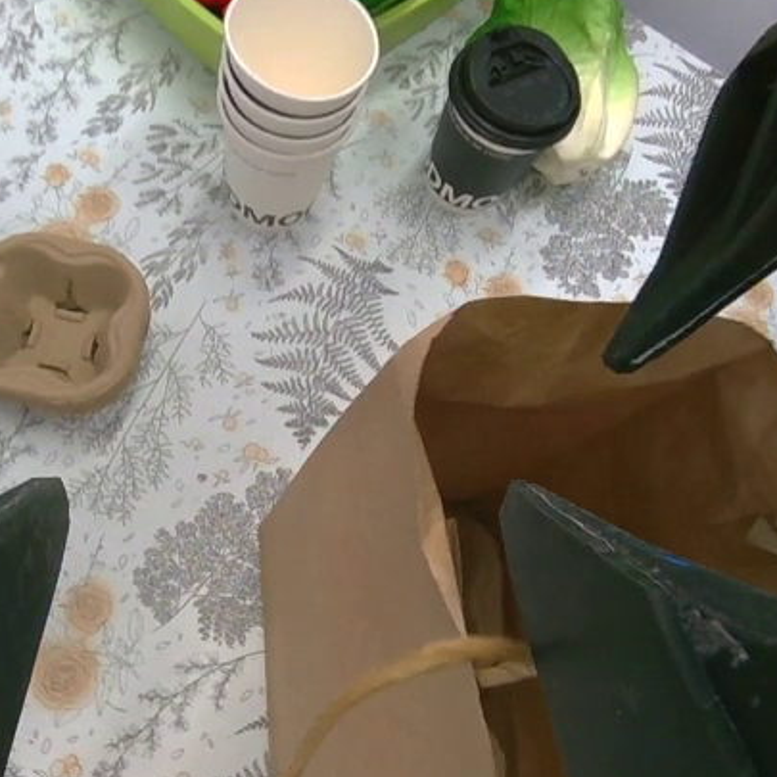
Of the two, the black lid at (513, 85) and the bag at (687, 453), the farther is the black lid.
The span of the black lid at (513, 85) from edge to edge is 87 mm.
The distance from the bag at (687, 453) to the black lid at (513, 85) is 317 mm.
